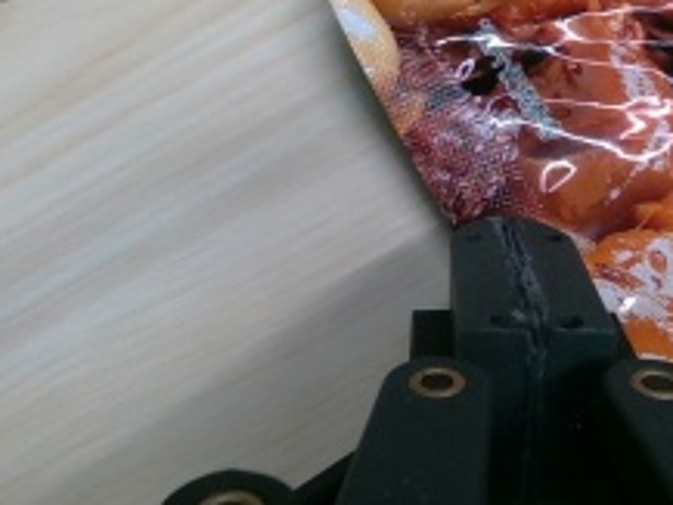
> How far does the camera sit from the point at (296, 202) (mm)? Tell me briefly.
Maybe 121 millimeters.
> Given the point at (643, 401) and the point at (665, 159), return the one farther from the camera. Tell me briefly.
The point at (665, 159).
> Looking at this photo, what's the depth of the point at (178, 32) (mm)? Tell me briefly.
Approximately 132 millimeters.
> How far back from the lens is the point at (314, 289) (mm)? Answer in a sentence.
It's 117 millimeters away.
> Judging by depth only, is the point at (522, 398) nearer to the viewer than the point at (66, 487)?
yes
